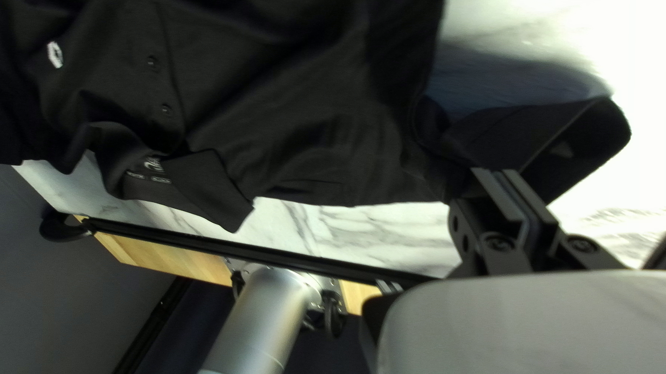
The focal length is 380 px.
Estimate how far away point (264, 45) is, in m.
0.269
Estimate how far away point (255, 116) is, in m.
0.318
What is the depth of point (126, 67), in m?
0.325
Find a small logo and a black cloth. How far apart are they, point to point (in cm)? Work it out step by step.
Small logo: at (54, 48), depth ≈ 31.0 cm
Black cloth: at (237, 100), depth ≈ 31.0 cm
Gap across the image ≈ 15.8 cm
Depth gap = 31.0 - 31.0 = 0.0 cm
Distance = √(gap across the image² + depth gap²) = √(15.8² + 0.0²) = 15.8 cm
